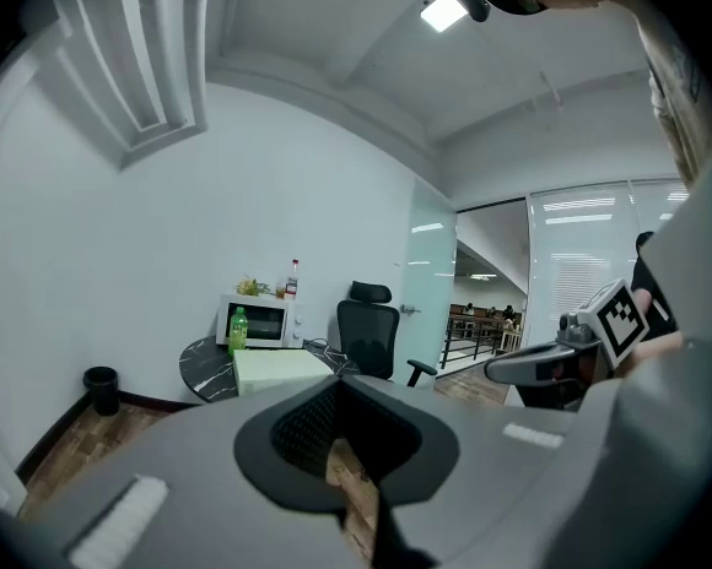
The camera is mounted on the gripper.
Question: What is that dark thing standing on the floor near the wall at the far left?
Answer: A black trash bin.

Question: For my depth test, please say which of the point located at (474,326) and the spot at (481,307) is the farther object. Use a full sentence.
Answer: Between the spot at (481,307) and the point located at (474,326), the one that lies farther from the camera is the spot at (481,307).

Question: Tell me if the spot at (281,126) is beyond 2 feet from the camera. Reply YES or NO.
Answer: YES.

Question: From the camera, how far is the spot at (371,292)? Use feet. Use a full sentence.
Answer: The spot at (371,292) has a depth from the camera of 4.9 feet.

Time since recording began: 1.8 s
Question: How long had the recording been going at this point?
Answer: 1.8 s

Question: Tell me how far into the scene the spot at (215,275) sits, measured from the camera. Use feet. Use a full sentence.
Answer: The distance between the camera and the spot at (215,275) comes out to 3.2 feet.

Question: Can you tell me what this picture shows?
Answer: A fisheye view from a gripper shows a white-walled office room with a small round table holding a microwave, an office chair, and an open glass door leading to a larger space.

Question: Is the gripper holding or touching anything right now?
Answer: Nothing that I can see.

